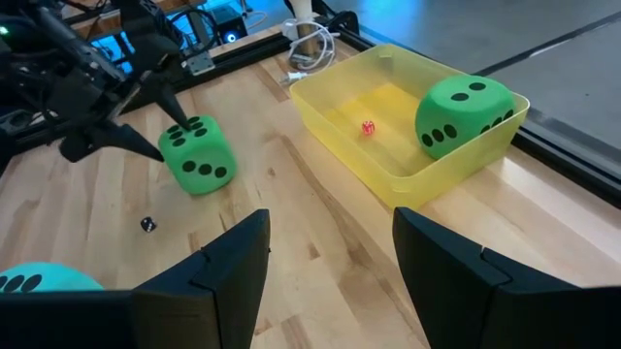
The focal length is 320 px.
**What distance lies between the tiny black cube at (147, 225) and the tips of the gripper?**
about 36.7 centimeters

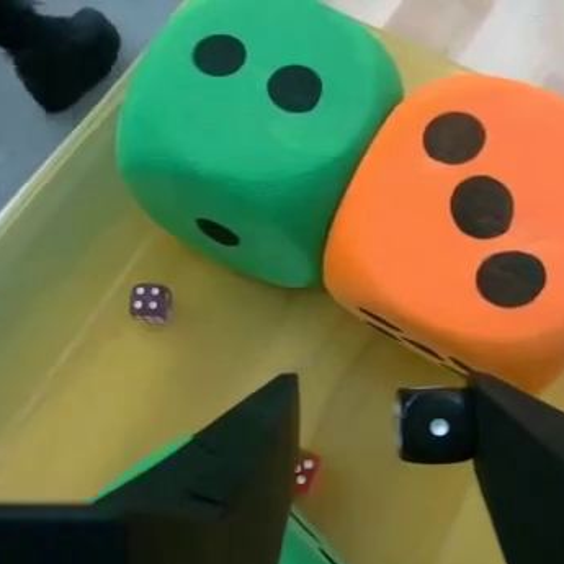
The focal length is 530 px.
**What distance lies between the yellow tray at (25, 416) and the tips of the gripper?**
about 17.2 centimeters

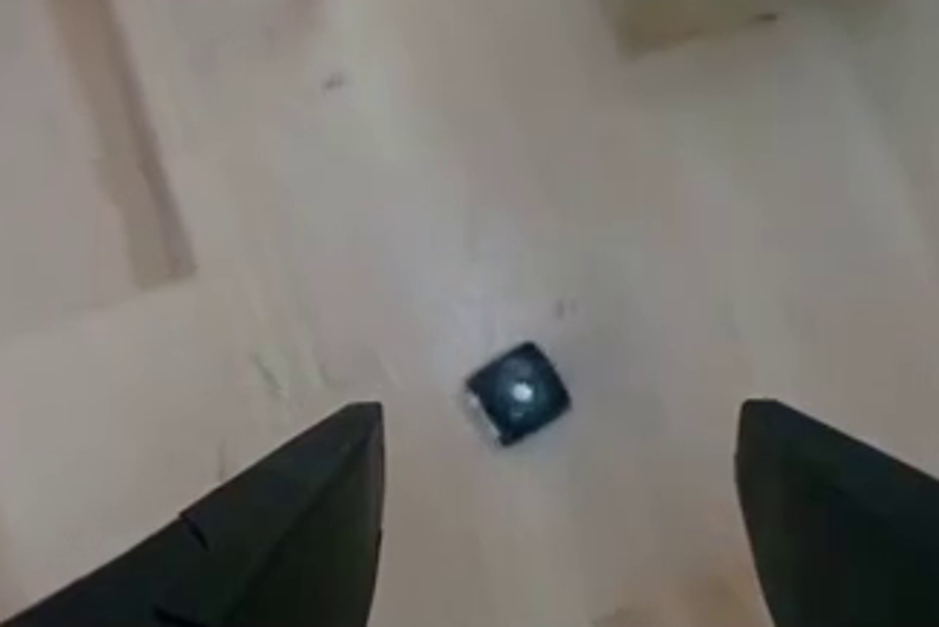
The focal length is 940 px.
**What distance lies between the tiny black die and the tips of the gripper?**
about 5.0 centimeters

